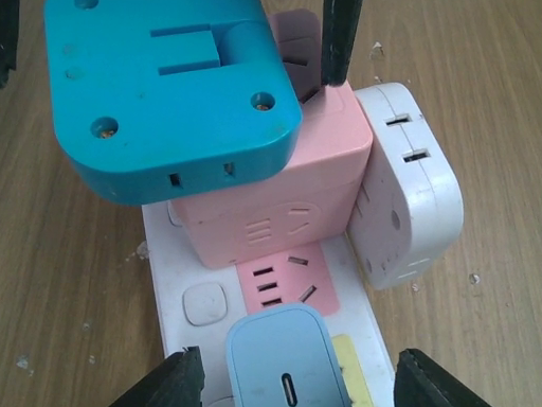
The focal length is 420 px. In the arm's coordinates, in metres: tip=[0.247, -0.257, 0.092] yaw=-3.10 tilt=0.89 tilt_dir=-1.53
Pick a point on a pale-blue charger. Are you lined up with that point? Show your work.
Pale-blue charger: at (287, 376)
Going straight down, the gripper lands at: (297, 381)
Offset right in the picture ~ -0.003 m
Offset up in the picture ~ 0.001 m
Picture right, in the arm's axes = (cos(yaw), sin(yaw)) = (cos(-3.10), sin(-3.10)) = (-0.999, -0.042)
Picture up, in the arm's axes = (-sin(yaw), cos(yaw)) = (0.042, -0.999)
Move = offset right * picture right + offset up * picture up = -0.003 * (-0.999, -0.042) + 0.001 * (0.042, -0.999) = (0.003, -0.001) m
New position = tip + move = (0.247, -0.257) + (0.003, -0.001) = (0.250, -0.258) m
Length of the move = sqrt(0.003**2 + (-0.001)**2) = 0.003 m
Lined up (within 0.02 m)? 0.003 < 0.02, so yes
